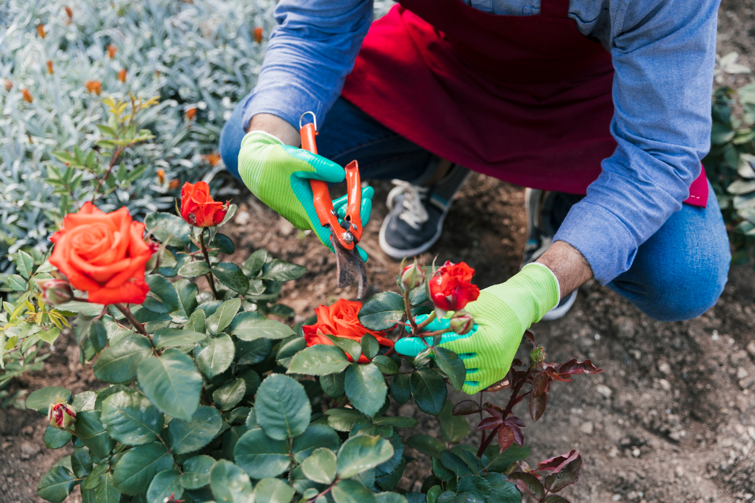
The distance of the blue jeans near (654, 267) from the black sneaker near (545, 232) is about 25.7 cm.
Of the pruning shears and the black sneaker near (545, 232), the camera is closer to the pruning shears.
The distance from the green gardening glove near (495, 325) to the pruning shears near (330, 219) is 20.2 cm.
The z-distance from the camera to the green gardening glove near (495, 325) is 61.2 cm.
